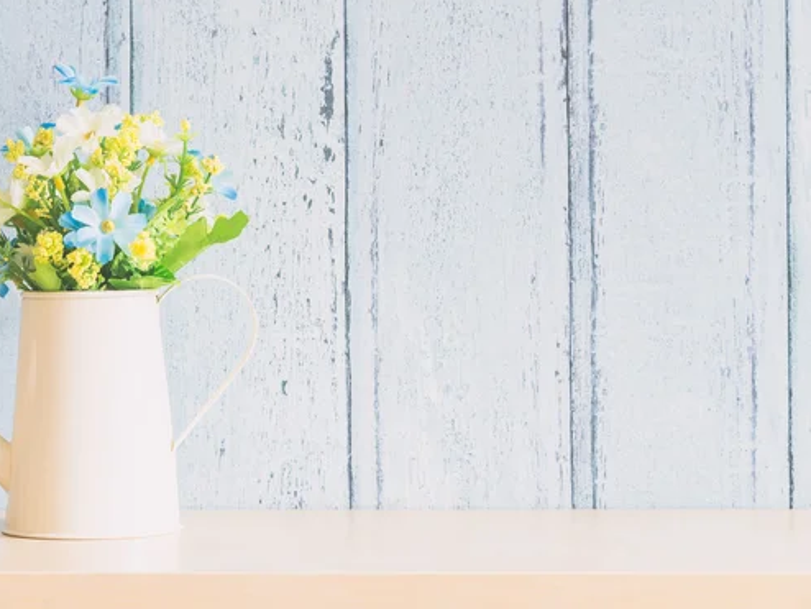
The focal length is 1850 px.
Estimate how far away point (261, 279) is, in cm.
119.6
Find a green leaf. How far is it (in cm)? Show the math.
Pixel: (202, 238)
Edges: (161, 263), (245, 214)
Size in pixels = √((245 − 161)² + (263 − 214)²) = 97 px
Real size ≈ 5.6 cm
Distance = focal length × real size ÷ size in pixels = 1850 × 5.6 ÷ 97 = 106.8 cm
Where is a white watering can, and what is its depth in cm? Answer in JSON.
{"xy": [71, 414], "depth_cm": 105.5}
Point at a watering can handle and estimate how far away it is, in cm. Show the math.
Pixel: (238, 365)
Edges: (176, 448), (232, 281)
Size in pixels = √((232 − 176)² + (448 − 281)²) = 176 px
Real size ≈ 10.5 cm
Distance = focal length × real size ÷ size in pixels = 1850 × 10.5 ÷ 176 = 110.4 cm
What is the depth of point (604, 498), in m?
1.19
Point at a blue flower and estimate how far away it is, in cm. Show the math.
Pixel: (104, 225)
Edges: (66, 233), (146, 217)
Size in pixels = √((146 − 66)² + (233 − 217)²) = 82 px
Real size ≈ 4.6 cm
Distance = focal length × real size ÷ size in pixels = 1850 × 4.6 ÷ 82 = 103.8 cm
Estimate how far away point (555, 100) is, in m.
1.20
